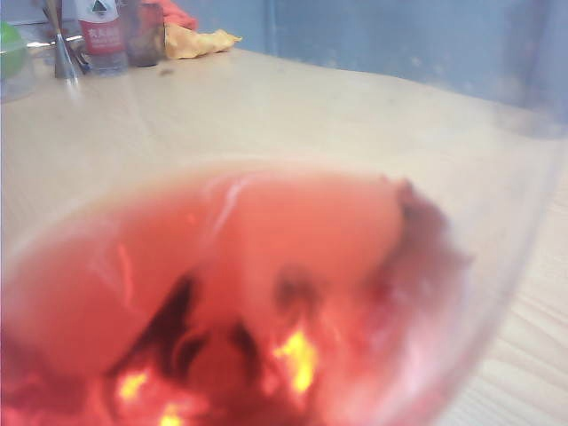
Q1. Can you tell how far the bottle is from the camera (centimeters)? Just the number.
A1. 69.1

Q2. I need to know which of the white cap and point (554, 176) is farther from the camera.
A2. white cap not found

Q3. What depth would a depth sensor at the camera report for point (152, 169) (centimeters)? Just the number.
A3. 40.1

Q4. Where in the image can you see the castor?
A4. not in this picture

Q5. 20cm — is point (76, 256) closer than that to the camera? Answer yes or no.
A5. no

